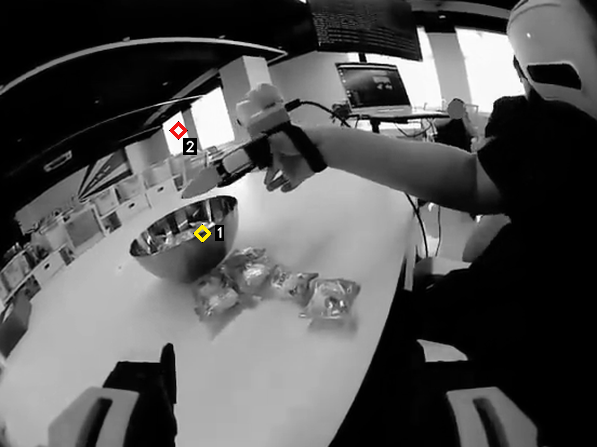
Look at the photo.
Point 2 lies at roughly 537.7 centimeters from the camera.
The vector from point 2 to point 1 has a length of 659.4 centimeters.
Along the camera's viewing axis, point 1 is 26.9 centimeters out.
